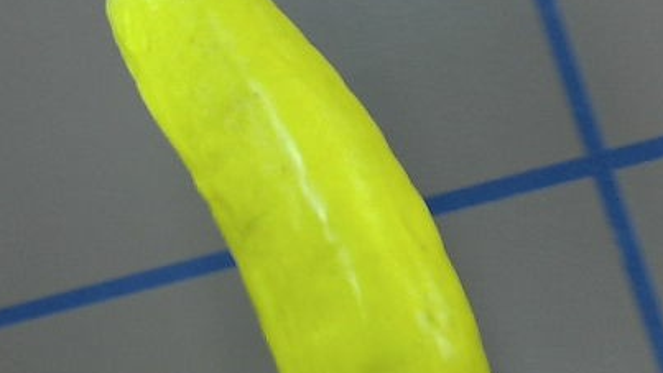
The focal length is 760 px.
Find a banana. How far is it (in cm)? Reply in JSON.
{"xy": [352, 286], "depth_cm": 13.7}
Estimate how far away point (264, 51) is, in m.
0.163
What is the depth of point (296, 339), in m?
0.146
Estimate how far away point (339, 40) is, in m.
0.406
